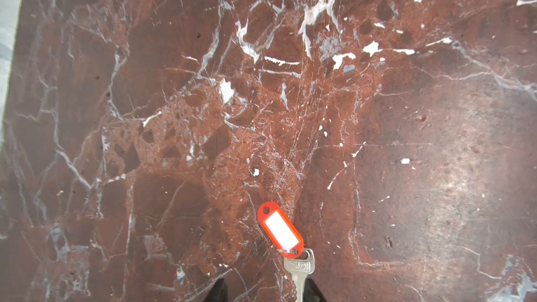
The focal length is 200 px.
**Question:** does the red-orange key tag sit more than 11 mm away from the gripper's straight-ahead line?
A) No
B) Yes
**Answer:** B)

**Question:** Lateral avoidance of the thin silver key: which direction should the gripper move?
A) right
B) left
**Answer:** B)

